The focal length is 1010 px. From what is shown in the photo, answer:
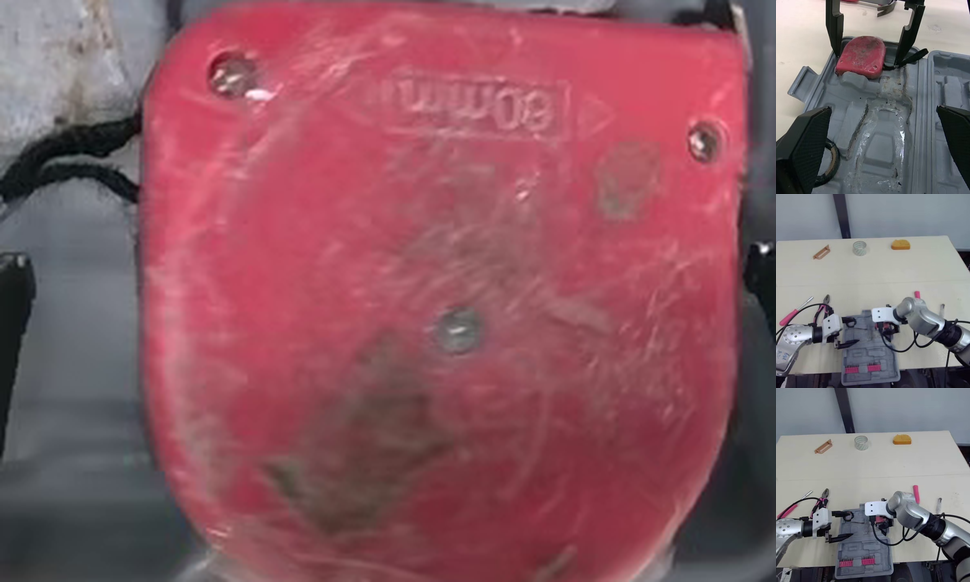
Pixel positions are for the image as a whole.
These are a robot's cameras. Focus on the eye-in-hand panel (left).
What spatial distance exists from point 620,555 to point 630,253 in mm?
27

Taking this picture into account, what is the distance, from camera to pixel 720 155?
9.7 centimetres

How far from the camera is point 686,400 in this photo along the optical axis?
9.8 centimetres

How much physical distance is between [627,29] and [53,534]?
0.251 feet

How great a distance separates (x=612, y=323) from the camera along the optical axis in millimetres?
95

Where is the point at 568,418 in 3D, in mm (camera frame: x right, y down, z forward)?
(16, 11, 94)

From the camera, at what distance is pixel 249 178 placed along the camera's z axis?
85mm

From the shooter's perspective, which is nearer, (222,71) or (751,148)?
(222,71)

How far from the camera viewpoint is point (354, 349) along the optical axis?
0.295 feet

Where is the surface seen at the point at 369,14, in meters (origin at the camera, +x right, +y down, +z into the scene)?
(-0.002, -0.024, 0.087)

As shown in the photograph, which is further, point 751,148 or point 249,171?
point 751,148

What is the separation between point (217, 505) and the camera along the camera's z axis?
89mm

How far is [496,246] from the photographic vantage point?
0.295 ft

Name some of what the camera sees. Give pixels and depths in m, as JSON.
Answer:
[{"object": "red tape measure", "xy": [445, 338], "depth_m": 0.090}]

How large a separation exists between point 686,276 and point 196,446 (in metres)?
0.047

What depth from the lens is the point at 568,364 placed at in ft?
0.307
